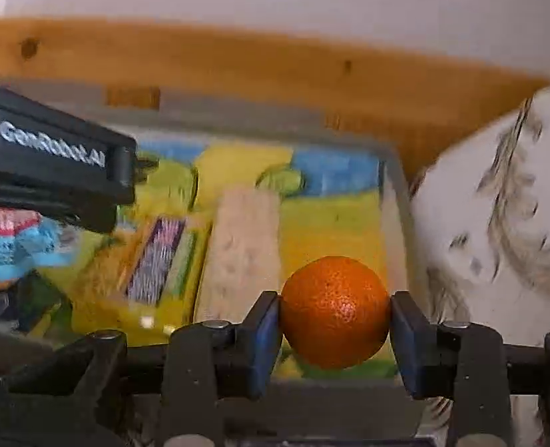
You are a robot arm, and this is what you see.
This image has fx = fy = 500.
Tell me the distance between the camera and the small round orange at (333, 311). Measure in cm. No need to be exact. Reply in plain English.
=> Depth: 13 cm.
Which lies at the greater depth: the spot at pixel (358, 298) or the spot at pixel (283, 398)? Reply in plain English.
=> The spot at pixel (283, 398) is deeper.
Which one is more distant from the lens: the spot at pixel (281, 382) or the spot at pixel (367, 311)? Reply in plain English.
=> My answer is the spot at pixel (281, 382).
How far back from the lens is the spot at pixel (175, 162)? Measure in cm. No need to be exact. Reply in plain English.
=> About 38 cm from the camera.
